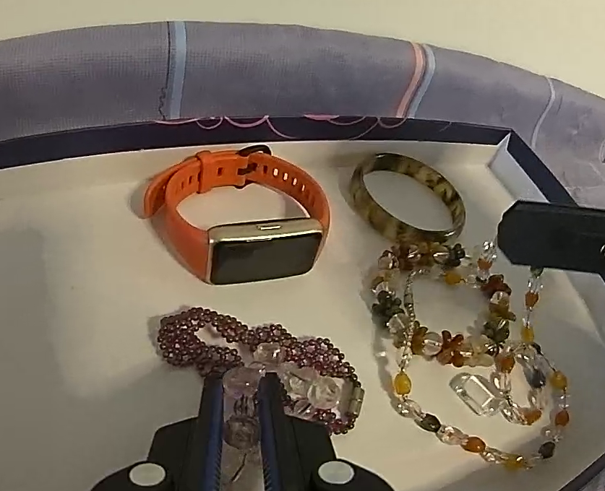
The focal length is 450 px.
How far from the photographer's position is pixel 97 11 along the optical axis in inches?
8.06

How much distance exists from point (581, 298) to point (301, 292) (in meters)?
0.168

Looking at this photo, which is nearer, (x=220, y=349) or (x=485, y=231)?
(x=220, y=349)

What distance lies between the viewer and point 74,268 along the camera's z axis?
149 mm

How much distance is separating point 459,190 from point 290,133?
10.5 cm

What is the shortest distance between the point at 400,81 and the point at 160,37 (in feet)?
0.527

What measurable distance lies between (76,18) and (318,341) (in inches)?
8.36

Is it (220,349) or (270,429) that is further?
(220,349)

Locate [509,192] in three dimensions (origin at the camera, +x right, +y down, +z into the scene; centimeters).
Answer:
(13.4, -3.5, 26.2)

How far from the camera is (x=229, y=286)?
0.530 ft

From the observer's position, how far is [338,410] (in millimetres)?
139

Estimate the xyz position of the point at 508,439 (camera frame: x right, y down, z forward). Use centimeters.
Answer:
(8.3, 7.2, 14.8)

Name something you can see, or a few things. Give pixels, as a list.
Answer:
- amber bead necklace (465,374)
- orange smart band (241,222)
- clear crystal bead bracelet (241,432)
- purple bead bracelet (205,345)
- mottled bangle (408,193)

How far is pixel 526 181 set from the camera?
253 mm

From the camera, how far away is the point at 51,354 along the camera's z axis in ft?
0.409

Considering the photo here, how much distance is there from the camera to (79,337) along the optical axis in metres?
0.131

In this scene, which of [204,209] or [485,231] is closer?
[204,209]

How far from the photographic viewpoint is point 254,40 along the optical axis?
0.242 meters
